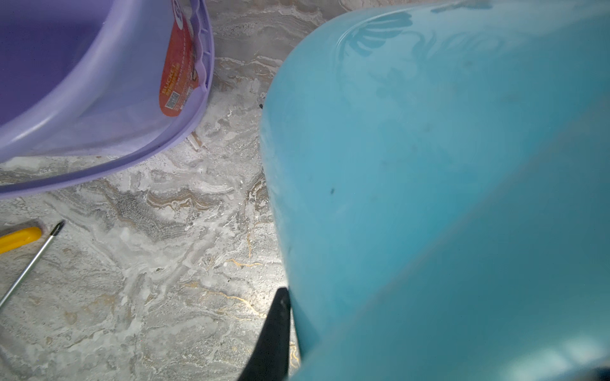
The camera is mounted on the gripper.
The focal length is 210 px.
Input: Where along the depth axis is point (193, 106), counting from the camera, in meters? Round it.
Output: Estimated at 0.18 meters.
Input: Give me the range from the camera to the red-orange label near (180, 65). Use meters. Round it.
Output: Its depth is about 0.16 meters.
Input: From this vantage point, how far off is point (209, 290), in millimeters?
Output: It's roughly 262 millimeters from the lens.
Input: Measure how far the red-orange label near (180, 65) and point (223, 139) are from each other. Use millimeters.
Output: ~111 millimeters
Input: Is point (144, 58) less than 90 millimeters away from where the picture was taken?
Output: no
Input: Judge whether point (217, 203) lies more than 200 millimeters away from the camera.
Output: yes
